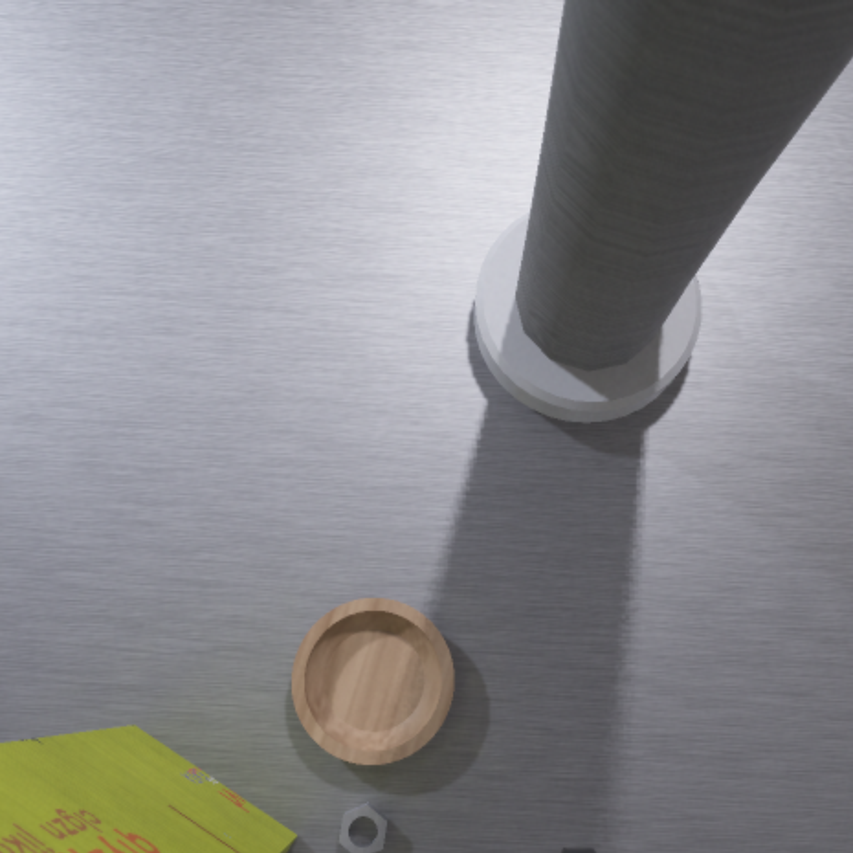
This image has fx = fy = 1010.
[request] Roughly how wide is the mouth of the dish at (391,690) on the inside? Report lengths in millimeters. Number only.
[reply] 50
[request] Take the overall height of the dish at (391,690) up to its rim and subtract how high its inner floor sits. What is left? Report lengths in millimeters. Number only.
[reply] 9
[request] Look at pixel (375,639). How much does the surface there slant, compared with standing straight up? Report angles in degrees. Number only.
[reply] 89
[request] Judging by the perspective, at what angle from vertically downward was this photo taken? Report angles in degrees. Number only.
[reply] 14
